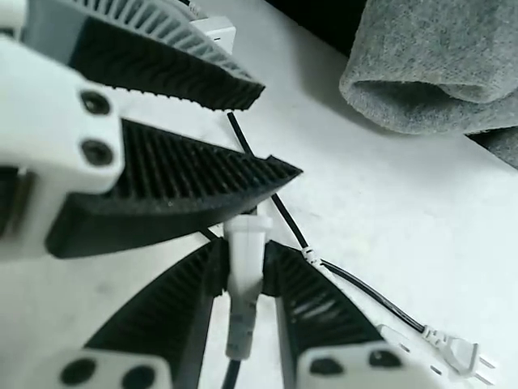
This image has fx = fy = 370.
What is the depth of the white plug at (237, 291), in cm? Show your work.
Actual size ≈ 4.8 cm
Edge pixels: (229, 357), (248, 215)
Size in the image = √((248 − 229)² + (357 − 215)²) = 143 px
Depth = focal length × actual size / size in the image = 370 × 4.8 / 143 = 12.4 cm
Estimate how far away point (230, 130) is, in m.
0.314
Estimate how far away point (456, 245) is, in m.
0.321
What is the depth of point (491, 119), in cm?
30.4
